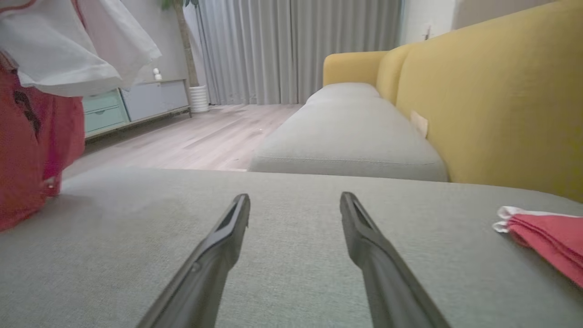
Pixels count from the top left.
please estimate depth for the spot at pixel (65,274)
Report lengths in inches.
9.2
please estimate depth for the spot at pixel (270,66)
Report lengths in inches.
141.6
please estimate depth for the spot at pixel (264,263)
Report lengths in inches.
9.0
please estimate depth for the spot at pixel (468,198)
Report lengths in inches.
13.1
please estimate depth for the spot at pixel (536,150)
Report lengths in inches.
16.4
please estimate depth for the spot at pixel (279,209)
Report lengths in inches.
12.3
